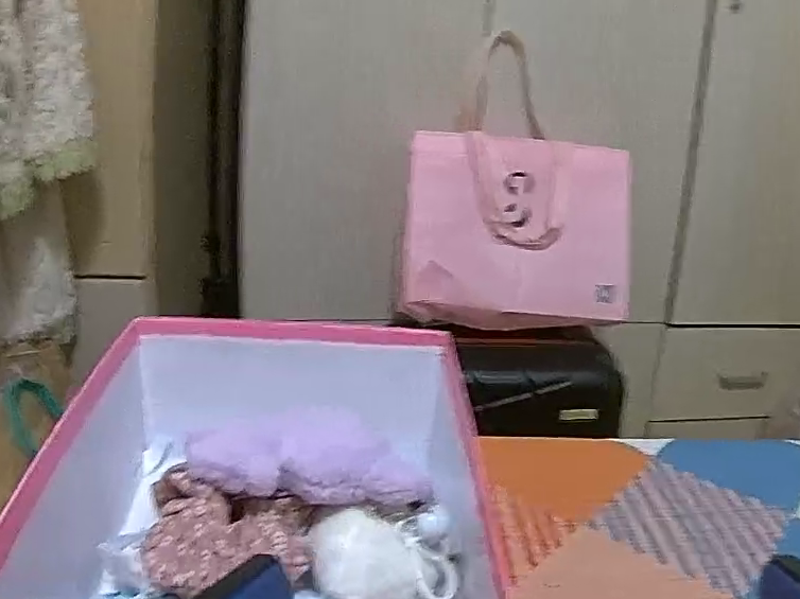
Which of the two, the pink box or the black suitcase, is further from the camera?

black suitcase

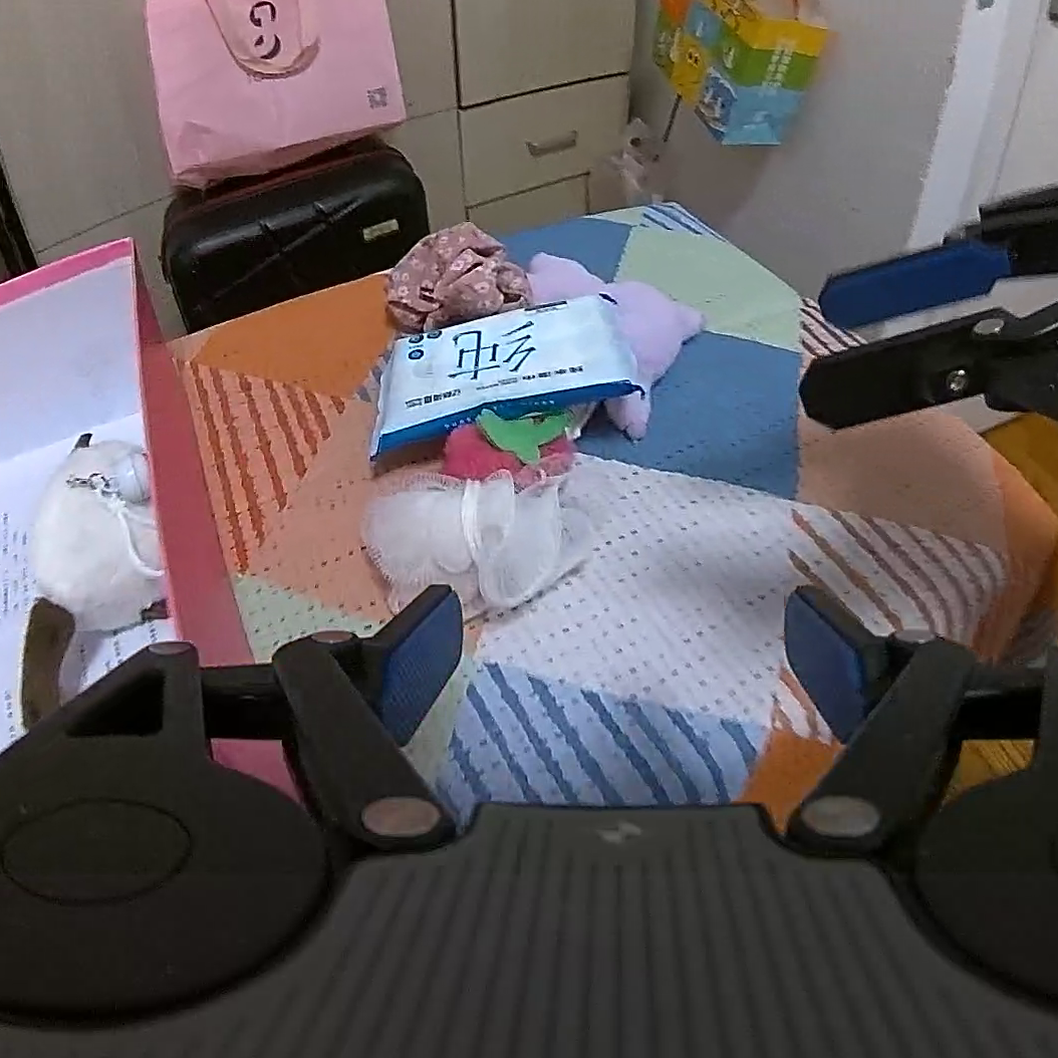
Which of the two, the blue-and-white tissue pack or the pink tote bag, is further from the camera?

pink tote bag

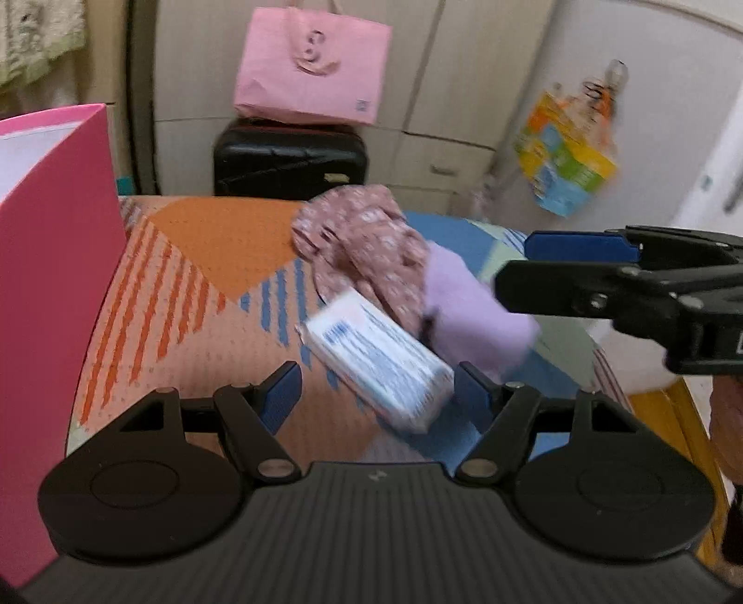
Which of the two, the black case at pixel (261, 158) or the pink floral cloth, is further from the camera?

black case

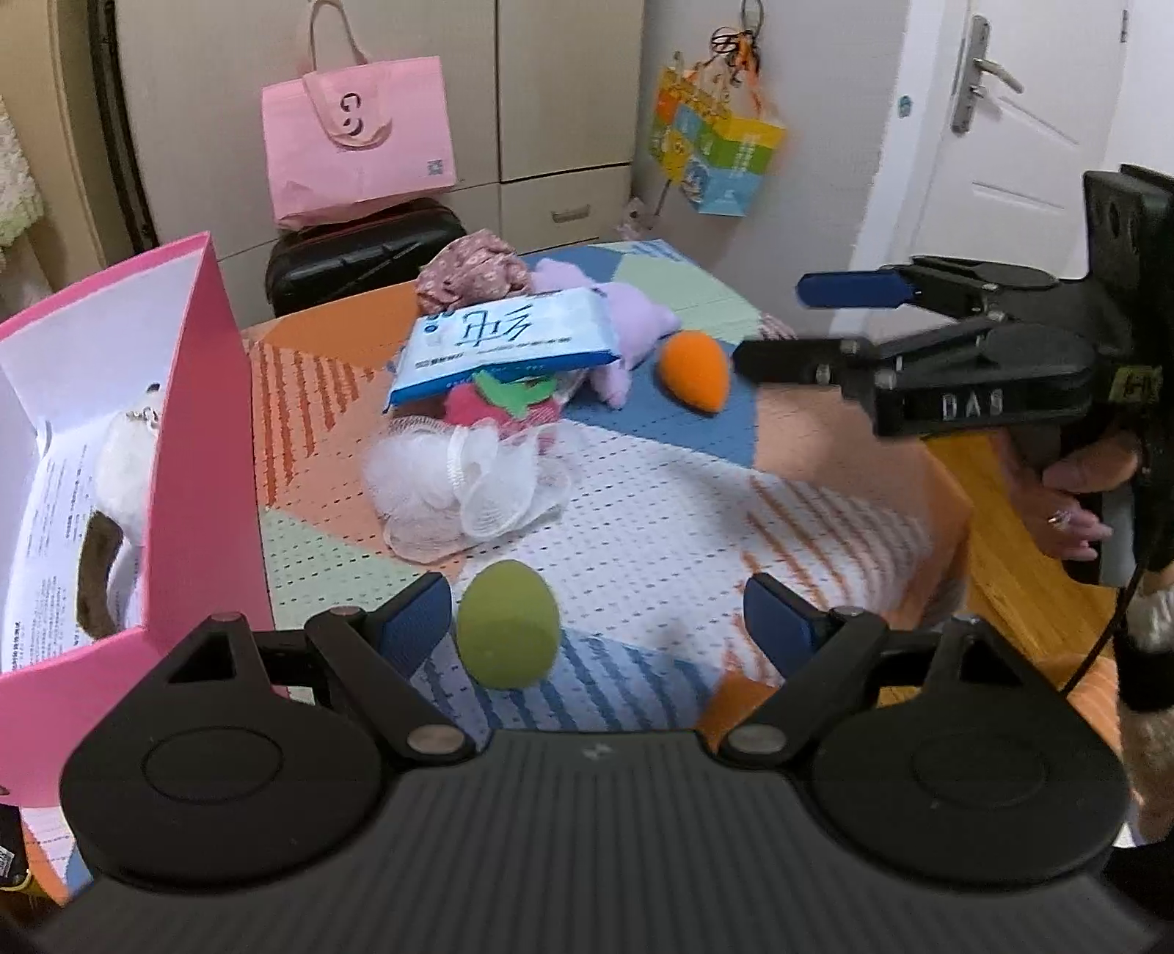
Which of the two, the pink box at pixel (165, 329) or the green egg-shaped sponge at pixel (507, 614), is further from the camera?

pink box

